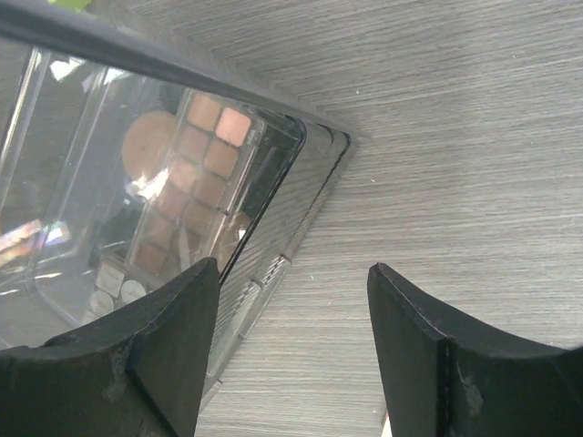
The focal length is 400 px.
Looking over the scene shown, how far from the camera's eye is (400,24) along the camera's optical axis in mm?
263

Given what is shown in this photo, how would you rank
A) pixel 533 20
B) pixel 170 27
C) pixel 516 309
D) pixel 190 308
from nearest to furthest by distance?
pixel 190 308 → pixel 533 20 → pixel 516 309 → pixel 170 27

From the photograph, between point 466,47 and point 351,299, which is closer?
point 466,47

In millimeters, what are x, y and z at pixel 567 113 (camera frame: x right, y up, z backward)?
(175, 67, -244)

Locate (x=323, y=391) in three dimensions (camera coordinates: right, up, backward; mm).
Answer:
(27, -144, -323)

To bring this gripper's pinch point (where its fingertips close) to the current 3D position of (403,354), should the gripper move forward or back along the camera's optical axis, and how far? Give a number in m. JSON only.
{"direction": "back", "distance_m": 0.050}

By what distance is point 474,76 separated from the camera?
255 mm

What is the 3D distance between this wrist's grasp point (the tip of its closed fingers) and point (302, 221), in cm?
15.5

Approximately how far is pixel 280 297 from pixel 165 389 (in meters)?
0.232

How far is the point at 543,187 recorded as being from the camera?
254mm

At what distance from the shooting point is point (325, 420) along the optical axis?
32.6 centimetres

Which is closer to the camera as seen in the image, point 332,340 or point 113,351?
point 113,351

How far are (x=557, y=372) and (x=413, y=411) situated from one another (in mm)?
55

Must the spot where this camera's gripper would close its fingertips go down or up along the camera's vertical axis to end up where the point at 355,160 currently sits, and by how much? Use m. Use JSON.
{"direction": "up", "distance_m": 0.062}

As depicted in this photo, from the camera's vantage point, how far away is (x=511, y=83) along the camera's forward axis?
250mm

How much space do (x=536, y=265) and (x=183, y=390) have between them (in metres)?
0.252

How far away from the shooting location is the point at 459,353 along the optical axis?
65mm

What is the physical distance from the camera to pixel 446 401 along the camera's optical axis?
0.232 feet

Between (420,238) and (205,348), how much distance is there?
19.7cm

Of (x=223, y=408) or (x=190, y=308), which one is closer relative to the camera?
(x=190, y=308)

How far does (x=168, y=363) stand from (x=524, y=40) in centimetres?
27.4

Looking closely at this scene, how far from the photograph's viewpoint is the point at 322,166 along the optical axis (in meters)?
0.284

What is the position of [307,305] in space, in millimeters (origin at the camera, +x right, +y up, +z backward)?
(13, -69, -314)

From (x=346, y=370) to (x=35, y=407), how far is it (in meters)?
0.291

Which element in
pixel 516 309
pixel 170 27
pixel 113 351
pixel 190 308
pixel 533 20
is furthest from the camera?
pixel 170 27

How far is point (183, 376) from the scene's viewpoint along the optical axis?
104 millimetres

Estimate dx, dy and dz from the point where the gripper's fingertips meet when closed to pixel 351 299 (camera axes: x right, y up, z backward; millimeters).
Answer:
(46, -42, -154)
